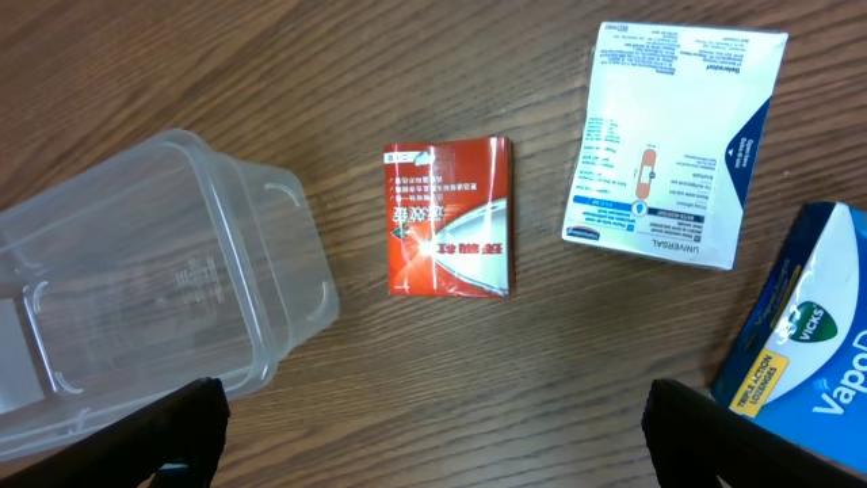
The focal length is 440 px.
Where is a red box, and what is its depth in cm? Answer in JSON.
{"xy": [447, 176], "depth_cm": 24.3}
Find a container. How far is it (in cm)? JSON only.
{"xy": [167, 285], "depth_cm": 34.2}
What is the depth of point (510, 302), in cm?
27.0
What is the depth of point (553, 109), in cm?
25.4
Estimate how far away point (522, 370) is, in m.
0.271
